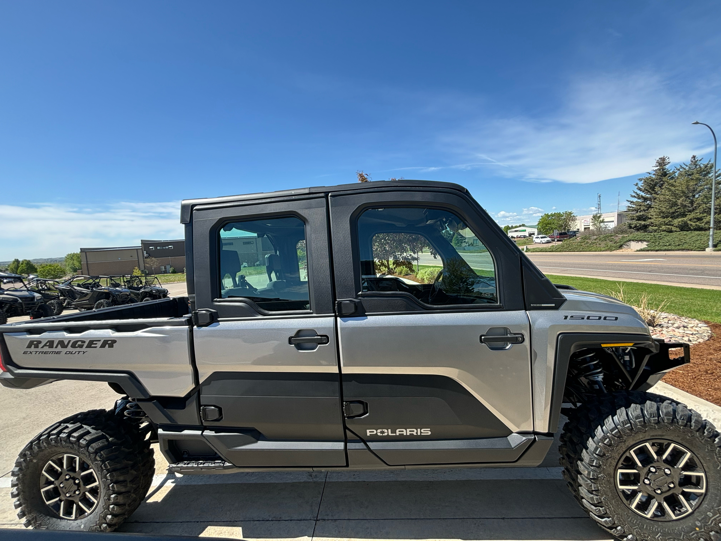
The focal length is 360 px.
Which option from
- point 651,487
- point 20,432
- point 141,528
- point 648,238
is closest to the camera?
point 651,487

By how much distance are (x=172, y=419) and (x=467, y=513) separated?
6.82ft

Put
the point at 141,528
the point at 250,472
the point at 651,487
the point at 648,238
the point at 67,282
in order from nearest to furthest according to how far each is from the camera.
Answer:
1. the point at 651,487
2. the point at 141,528
3. the point at 250,472
4. the point at 67,282
5. the point at 648,238

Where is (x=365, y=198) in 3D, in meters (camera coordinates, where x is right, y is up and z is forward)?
(0.03, 0.45, 2.24)

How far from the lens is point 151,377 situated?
7.54ft

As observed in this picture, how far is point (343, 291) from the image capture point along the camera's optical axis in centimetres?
222

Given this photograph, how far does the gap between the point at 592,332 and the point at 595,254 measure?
40168 millimetres

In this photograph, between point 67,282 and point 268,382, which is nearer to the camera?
point 268,382

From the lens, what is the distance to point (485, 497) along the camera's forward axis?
2.66m

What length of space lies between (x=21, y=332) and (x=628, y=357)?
431 centimetres

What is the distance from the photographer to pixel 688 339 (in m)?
5.72

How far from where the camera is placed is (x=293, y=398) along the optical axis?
2.22 m

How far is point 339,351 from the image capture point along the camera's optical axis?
2.16 meters

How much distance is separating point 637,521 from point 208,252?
2.99 meters

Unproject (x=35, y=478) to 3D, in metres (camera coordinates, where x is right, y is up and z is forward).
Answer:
(-2.15, -1.37, 2.39)

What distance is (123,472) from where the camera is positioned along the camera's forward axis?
232 centimetres

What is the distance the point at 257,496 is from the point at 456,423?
1.71 metres

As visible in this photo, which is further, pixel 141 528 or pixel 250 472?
pixel 250 472

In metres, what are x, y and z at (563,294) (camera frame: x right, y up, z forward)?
(1.38, -0.16, 2.47)

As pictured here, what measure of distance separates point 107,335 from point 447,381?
214cm

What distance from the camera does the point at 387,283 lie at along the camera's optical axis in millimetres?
2324

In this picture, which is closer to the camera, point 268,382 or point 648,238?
point 268,382

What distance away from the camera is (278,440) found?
7.55 feet
